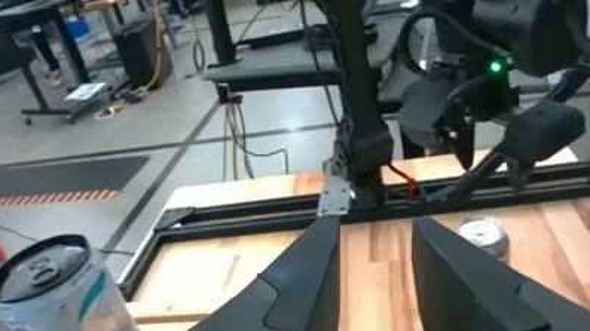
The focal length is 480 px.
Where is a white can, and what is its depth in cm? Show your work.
Location: (482, 230)
Edge pixels: (467, 221), (508, 245)
Size in the image = √((508 - 467)² + (245 - 221)²) = 48 px
Real size ≈ 5.0 cm
Distance = focal length · real size / size in the image = 480 · 5.0 / 48 = 50.0 cm
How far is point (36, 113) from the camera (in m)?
4.049
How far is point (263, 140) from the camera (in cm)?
305.5
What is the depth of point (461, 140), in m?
0.514
